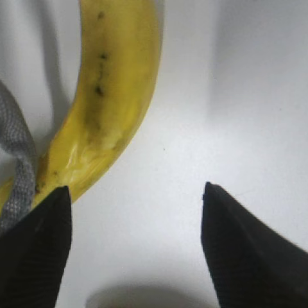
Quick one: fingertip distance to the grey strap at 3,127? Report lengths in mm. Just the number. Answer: 73
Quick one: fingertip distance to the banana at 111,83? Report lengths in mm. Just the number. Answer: 58
